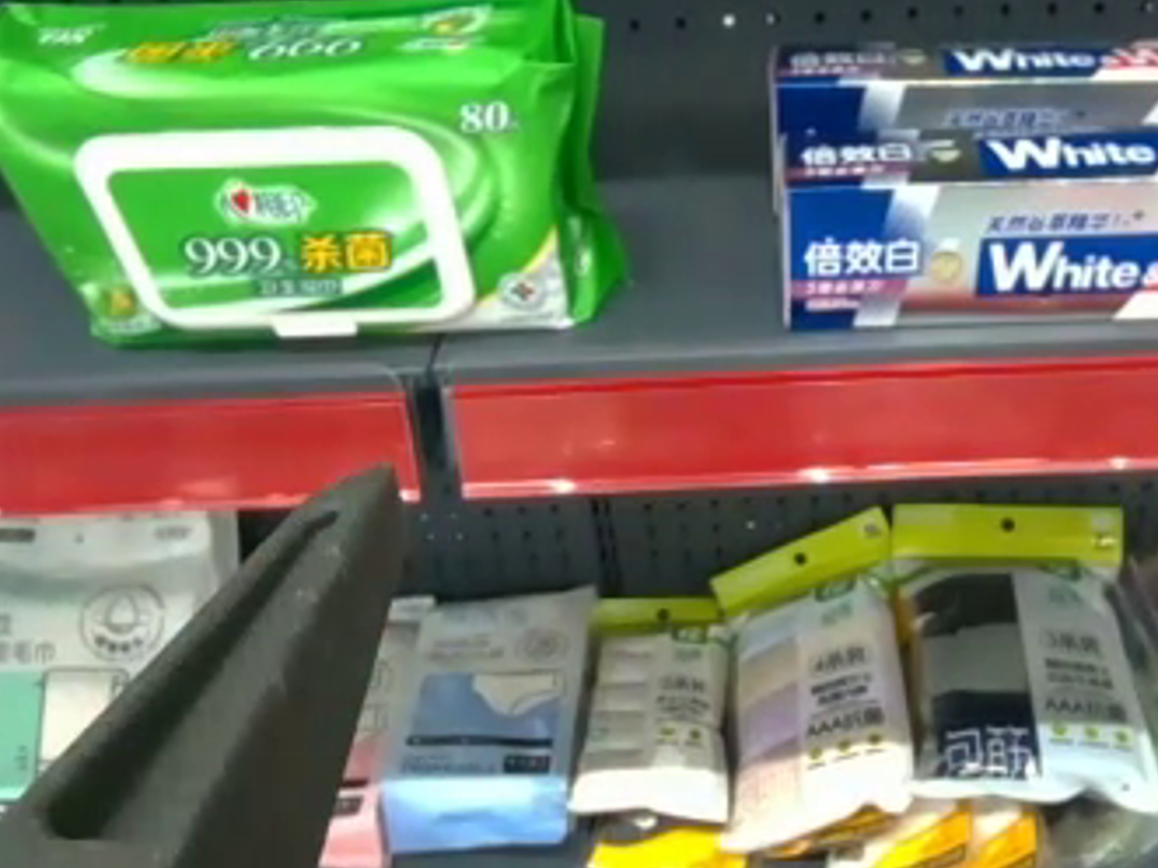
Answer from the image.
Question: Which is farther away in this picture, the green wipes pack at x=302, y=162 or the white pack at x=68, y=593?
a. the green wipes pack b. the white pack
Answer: b

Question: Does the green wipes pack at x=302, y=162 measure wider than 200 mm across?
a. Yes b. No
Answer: b

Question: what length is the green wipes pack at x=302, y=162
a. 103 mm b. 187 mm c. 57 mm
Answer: b

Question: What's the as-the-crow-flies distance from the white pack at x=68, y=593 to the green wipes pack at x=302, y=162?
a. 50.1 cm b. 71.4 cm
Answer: a

